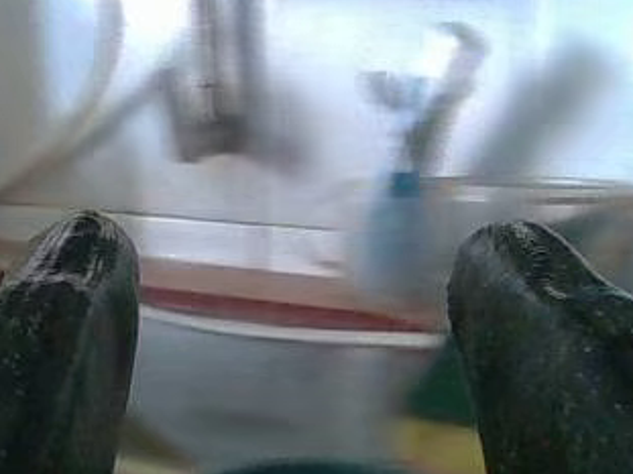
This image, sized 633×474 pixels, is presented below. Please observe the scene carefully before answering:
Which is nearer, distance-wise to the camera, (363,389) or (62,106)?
(363,389)

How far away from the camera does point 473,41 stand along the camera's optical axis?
476 mm

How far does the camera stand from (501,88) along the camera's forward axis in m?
0.549

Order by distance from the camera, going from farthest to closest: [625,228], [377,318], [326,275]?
[326,275] > [377,318] > [625,228]

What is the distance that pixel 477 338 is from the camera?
0.096 m

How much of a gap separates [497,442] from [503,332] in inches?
0.47

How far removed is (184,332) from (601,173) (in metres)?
0.297

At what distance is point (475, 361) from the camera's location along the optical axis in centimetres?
9.7

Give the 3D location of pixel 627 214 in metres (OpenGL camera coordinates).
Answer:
(0.171, 0.013, -0.475)

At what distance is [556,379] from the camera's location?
75 millimetres

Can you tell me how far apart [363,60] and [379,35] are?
0.79 inches

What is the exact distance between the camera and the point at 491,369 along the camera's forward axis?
0.092 meters

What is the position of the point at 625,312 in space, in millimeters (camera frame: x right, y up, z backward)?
(27, -7, -77)

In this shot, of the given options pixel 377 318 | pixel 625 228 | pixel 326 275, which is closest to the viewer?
pixel 625 228

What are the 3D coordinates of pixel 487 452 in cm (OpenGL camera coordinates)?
(1.9, -2.4, -9.4)

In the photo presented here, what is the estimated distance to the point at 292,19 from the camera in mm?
585

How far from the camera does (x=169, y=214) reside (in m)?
0.665

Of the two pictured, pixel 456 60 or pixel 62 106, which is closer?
pixel 456 60

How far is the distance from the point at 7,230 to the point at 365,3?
387 millimetres

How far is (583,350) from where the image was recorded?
7.3cm

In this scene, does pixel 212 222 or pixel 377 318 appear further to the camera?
pixel 212 222

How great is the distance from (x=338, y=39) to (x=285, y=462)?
1.389ft

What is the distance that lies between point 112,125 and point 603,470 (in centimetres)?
63.2
